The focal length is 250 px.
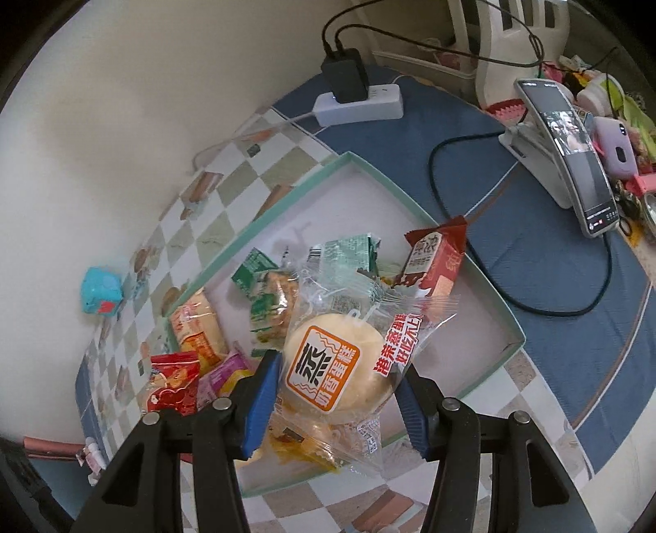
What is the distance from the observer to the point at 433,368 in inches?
6.92

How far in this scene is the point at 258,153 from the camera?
32.5cm

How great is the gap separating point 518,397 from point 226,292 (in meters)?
0.305

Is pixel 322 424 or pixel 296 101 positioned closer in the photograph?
pixel 322 424

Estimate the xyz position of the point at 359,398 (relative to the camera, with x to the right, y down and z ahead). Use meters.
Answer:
(0.011, 0.044, 0.095)

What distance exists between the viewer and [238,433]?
0.065m

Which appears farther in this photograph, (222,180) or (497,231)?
(222,180)

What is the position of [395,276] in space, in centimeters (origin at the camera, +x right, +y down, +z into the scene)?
(4.9, -0.9, 19.1)

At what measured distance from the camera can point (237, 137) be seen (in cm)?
34.7

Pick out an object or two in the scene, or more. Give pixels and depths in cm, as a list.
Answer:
- brown-red bar (436, 262): 15.4 cm
- orange packet (197, 331): 23.1 cm
- power strip (356, 104): 24.9 cm

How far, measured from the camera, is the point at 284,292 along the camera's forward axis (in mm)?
169

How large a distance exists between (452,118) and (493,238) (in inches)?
6.62

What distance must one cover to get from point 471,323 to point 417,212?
9.9 cm

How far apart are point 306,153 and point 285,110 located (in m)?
0.145

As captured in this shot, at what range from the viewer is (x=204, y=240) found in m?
0.315

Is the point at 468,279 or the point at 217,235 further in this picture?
the point at 217,235

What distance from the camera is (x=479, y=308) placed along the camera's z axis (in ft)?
0.568

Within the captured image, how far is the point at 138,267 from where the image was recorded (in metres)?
0.385
